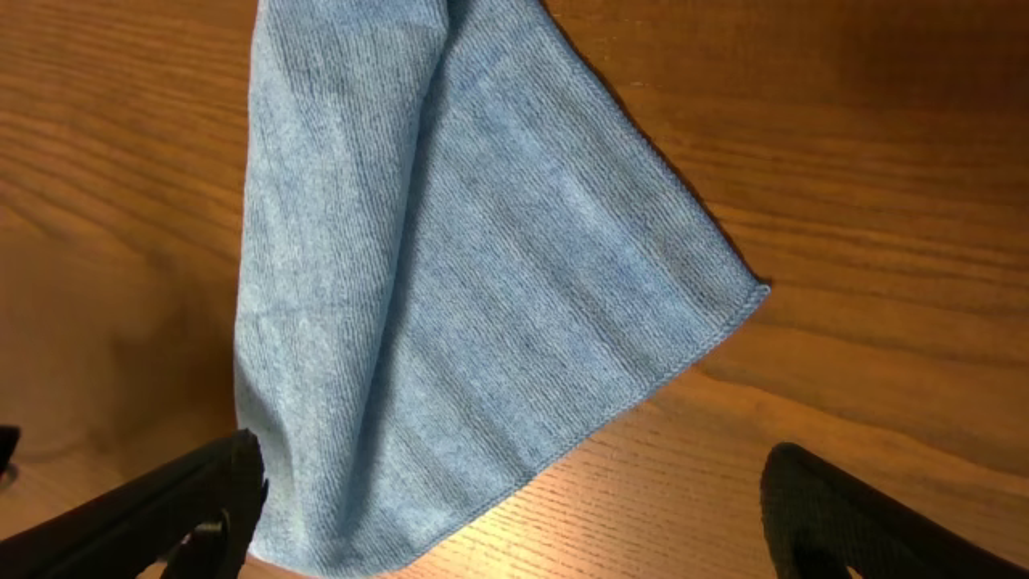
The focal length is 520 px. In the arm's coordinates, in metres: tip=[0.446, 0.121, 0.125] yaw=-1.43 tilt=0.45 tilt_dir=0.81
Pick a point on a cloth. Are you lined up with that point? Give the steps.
Cloth: at (494, 275)
Spot straight below the gripper: (601, 347)
Offset right in the picture: about -0.047 m
Offset up in the picture: about 0.029 m
Picture right, in the arm's axes = (cos(yaw), sin(yaw)) = (cos(-1.43), sin(-1.43)) = (0.140, -0.990)
Picture up, in the arm's axes = (-sin(yaw), cos(yaw)) = (0.990, 0.140)
Move = offset right * picture right + offset up * picture up = -0.047 * (0.140, -0.990) + 0.029 * (0.990, 0.140) = (0.022, 0.051) m
Goal = tip + move = (0.446, 0.121) + (0.022, 0.051) = (0.468, 0.172) m
Distance to move = sqrt(0.022^2 + 0.051^2) = 0.056 m
Lined up (within 0.02 m)? 0.056 >= 0.02, so no
